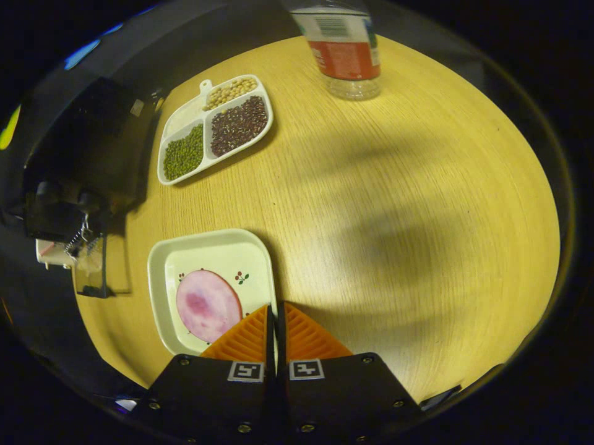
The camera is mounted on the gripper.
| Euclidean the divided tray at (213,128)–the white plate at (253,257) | 16.0 centimeters. |
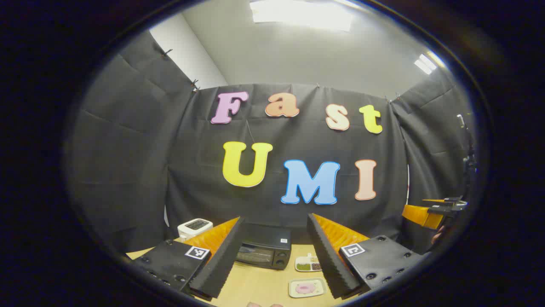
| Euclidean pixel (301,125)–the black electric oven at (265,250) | 92.1 centimeters. |
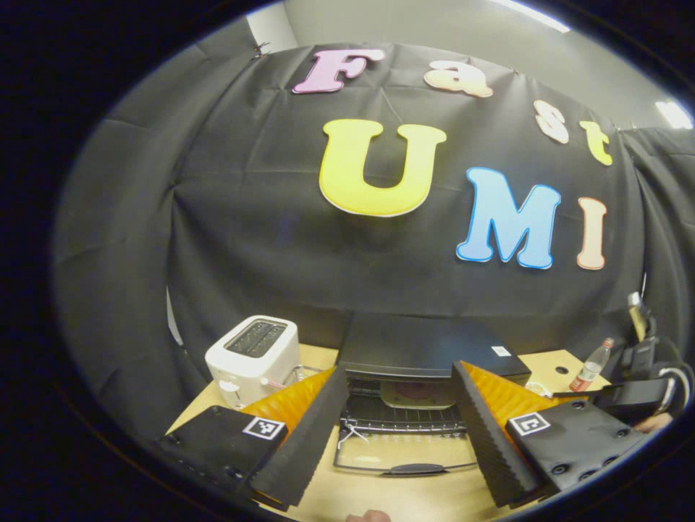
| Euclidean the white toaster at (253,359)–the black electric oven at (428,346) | 32.7 centimeters. |
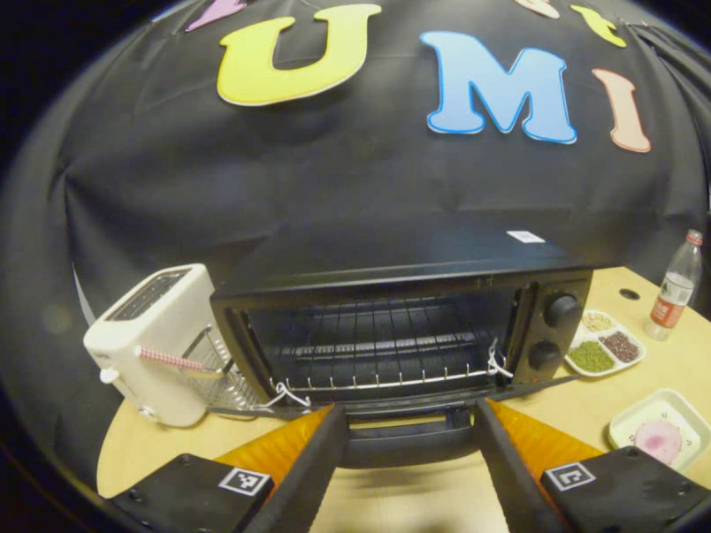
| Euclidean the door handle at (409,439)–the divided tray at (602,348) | 38.4 centimeters. |
